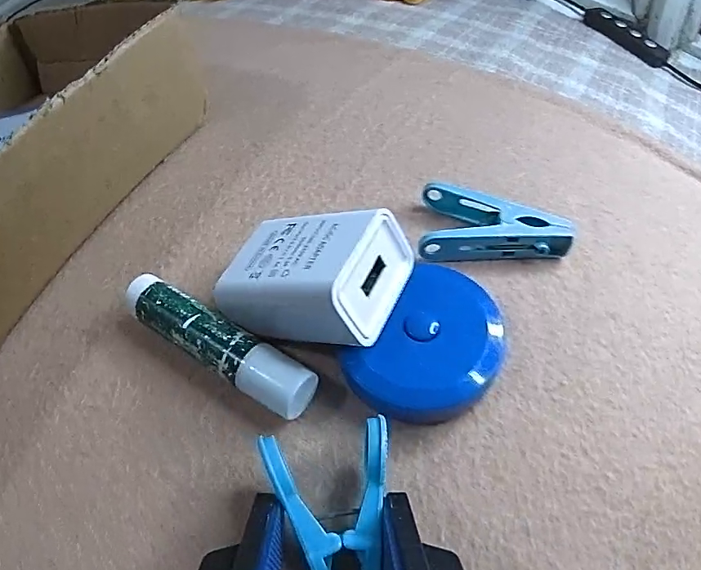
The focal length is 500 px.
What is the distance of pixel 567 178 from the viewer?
202mm

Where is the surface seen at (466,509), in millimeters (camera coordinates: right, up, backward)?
(32, -60, -124)

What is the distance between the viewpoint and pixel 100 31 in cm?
22.0

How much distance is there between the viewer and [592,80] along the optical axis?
26.1 cm

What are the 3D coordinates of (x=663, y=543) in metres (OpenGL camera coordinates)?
(0.094, -0.071, -0.113)

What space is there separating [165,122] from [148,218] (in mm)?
45

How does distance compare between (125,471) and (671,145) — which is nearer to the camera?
(125,471)

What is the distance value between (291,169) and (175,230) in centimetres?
5.4

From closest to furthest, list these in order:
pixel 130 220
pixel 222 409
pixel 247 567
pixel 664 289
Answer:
pixel 247 567 < pixel 222 409 < pixel 664 289 < pixel 130 220

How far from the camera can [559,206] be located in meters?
0.192

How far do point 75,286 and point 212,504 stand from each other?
0.348 feet

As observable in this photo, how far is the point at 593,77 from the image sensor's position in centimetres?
26.3

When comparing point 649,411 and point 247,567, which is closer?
point 247,567

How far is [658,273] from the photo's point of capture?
0.171 metres

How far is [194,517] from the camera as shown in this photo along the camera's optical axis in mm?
125

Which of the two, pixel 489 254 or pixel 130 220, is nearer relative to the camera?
pixel 489 254

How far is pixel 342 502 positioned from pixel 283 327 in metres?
0.051

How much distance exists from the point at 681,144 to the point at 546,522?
0.721 feet

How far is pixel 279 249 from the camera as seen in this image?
0.471ft

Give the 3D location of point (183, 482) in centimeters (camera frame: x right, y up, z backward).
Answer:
(-4.8, -5.6, -13.1)

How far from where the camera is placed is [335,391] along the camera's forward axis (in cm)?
14.7

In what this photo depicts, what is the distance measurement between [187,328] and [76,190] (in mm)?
79

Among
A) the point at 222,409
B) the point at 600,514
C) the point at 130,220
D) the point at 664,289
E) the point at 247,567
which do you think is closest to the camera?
the point at 247,567
